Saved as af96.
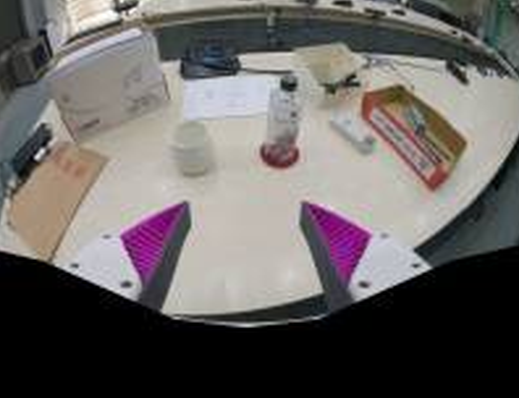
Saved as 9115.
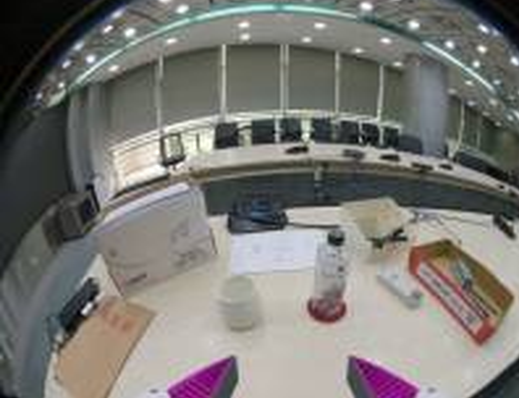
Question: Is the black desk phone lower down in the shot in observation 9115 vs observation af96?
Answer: yes

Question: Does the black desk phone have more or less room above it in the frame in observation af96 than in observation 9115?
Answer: less

